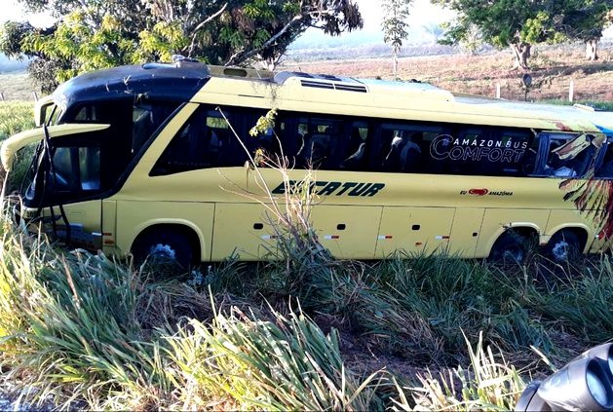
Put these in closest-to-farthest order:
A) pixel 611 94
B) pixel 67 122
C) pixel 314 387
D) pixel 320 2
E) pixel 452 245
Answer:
pixel 314 387 < pixel 67 122 < pixel 452 245 < pixel 320 2 < pixel 611 94

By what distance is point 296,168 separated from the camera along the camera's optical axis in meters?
8.20

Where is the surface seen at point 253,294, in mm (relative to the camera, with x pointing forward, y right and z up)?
(5969, -505, -850)

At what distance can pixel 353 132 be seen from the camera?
830 cm

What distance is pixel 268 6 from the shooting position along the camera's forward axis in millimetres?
15703

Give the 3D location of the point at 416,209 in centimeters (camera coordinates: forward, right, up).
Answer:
(890, 157, -6)

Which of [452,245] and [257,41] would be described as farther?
[257,41]

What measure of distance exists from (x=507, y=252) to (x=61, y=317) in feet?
24.2

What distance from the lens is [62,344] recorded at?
13.3 feet

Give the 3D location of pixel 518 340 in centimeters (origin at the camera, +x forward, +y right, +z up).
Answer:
(584, 199, -126)

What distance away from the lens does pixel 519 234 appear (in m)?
9.89

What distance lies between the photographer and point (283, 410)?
3389 mm

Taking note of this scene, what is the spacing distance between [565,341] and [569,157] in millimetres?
4491

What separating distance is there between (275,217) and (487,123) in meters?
3.56

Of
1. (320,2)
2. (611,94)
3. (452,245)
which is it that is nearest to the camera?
(452,245)

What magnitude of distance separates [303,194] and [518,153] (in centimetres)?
440

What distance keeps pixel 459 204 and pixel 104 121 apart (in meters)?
5.07

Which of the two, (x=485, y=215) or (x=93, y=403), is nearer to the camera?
(x=93, y=403)

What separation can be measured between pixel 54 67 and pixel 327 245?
14005mm

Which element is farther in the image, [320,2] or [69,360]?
[320,2]

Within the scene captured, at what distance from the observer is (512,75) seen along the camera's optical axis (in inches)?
1715

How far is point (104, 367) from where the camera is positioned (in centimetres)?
394

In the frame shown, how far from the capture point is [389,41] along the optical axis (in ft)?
149
